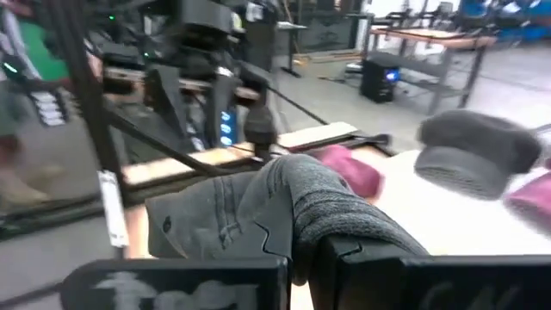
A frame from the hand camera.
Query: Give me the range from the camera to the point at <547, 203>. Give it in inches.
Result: 14.0 inches
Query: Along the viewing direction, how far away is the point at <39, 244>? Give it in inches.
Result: 21.6 inches
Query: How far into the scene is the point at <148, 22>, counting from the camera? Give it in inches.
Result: 12.4 inches
